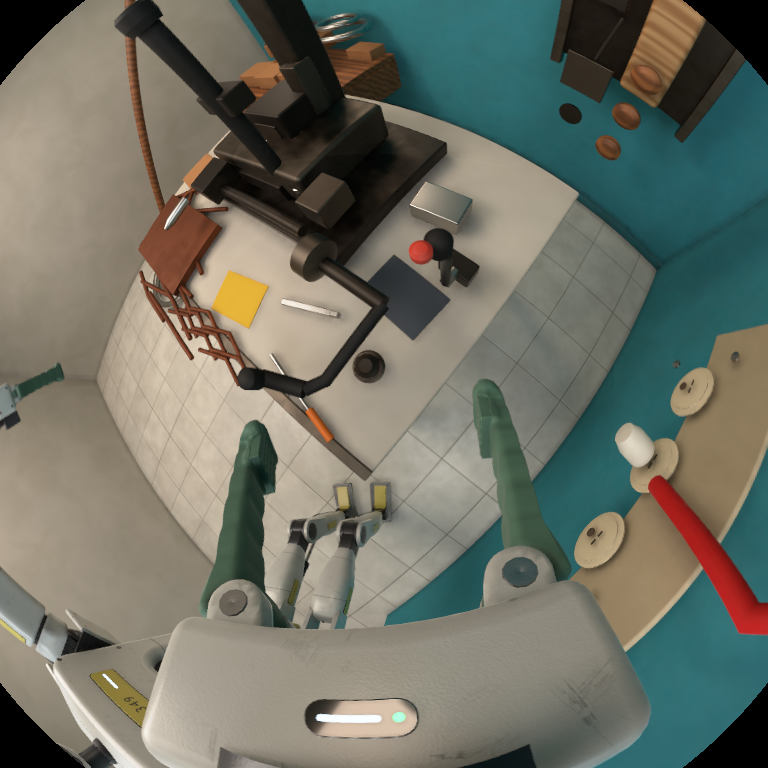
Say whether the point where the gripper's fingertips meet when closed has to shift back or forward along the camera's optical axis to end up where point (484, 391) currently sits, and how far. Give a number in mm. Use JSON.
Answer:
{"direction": "back", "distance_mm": 20}

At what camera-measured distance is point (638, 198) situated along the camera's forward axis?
893 millimetres

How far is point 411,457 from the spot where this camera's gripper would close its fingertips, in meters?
1.304

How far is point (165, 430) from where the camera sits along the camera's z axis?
5.823 ft

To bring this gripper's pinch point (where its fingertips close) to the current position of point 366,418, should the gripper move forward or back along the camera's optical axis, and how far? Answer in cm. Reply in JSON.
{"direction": "forward", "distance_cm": 49.6}

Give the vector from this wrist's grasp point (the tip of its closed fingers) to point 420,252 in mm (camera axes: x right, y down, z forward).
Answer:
(55, -194, 176)

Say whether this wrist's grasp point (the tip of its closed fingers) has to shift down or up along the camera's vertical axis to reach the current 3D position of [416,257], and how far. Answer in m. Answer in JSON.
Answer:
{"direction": "up", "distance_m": 0.188}

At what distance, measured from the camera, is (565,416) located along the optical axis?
4.194 ft

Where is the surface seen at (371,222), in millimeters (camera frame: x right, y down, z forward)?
(-30, -392, 639)

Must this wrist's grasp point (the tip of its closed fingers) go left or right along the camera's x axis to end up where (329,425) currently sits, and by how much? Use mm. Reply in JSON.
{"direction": "left", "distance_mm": 122}

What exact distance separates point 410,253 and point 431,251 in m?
0.028

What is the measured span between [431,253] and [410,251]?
0.028 meters

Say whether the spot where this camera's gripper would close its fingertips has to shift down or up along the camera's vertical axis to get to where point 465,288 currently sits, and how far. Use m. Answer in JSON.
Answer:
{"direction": "up", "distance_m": 0.244}

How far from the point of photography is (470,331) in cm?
63.0

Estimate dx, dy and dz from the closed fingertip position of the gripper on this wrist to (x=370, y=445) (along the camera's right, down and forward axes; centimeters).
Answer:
(-2.3, 11.8, 49.3)

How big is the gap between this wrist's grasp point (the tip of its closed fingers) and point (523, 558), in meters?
0.125

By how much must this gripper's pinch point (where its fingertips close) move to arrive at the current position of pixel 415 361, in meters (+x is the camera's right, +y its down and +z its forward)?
(0.079, -0.074, 0.477)

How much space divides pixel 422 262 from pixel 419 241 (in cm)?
2.9

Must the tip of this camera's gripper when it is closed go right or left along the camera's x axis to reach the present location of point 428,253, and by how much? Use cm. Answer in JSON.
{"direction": "right", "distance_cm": 6.6}

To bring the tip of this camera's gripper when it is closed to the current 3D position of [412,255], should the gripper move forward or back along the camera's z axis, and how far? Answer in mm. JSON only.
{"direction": "forward", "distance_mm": 182}
